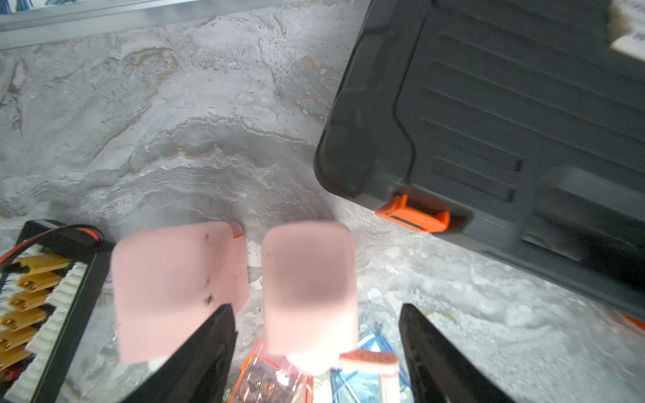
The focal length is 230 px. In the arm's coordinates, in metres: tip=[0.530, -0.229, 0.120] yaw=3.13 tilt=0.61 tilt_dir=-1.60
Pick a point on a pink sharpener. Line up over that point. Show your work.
Pink sharpener: pixel (306, 265)
Going straight down, the gripper lands at: (317, 298)
Offset right in the image: about -0.005 m
Offset up in the image: about 0.016 m
Image right, in the arm's axes = (cos(yaw), sin(yaw)) = (cos(3.13), sin(3.13)) = (-1.000, 0.012)
Image up, in the arm's axes = (-sin(yaw), cos(yaw)) = (-0.012, -1.000)
Move = offset right * image right + offset up * image up = -0.005 * (-1.000, 0.012) + 0.016 * (-0.012, -1.000) = (0.005, -0.016) m
Goal = tip + move = (0.530, -0.229) + (0.005, -0.016) = (0.535, -0.245) m
Length of the move = sqrt(0.005^2 + (-0.016)^2) = 0.017 m
Lined up before the move (within 0.02 m)? 0.017 < 0.02, so yes
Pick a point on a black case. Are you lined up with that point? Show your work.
Black case: pixel (505, 122)
Going straight down, the gripper lands at: (317, 298)
Offset right in the image: about 0.109 m
Offset up in the image: about 0.091 m
Image right, in the arm's axes = (cos(yaw), sin(yaw)) = (cos(3.13), sin(3.13)) = (-1.000, 0.012)
Image up, in the arm's axes = (-sin(yaw), cos(yaw)) = (-0.012, -1.000)
Move = offset right * image right + offset up * image up = 0.109 * (-1.000, 0.012) + 0.091 * (-0.012, -1.000) = (-0.110, -0.090) m
Goal = tip + move = (0.530, -0.229) + (-0.110, -0.090) = (0.420, -0.319) m
Length of the move = sqrt((-0.110)^2 + (-0.090)^2) = 0.142 m
Lined up (within 0.02 m)? 0.142 >= 0.02, so no
